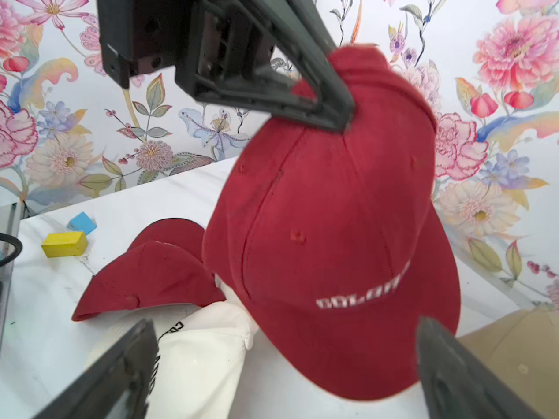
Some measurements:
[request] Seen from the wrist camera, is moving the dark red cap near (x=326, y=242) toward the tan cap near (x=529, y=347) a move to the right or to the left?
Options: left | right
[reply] right
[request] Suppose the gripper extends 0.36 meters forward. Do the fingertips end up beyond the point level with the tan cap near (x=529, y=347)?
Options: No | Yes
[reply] Yes
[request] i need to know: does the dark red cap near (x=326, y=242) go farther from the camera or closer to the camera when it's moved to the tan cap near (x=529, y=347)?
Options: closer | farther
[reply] farther
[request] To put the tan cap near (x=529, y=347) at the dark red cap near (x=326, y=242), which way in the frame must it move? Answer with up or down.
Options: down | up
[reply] up
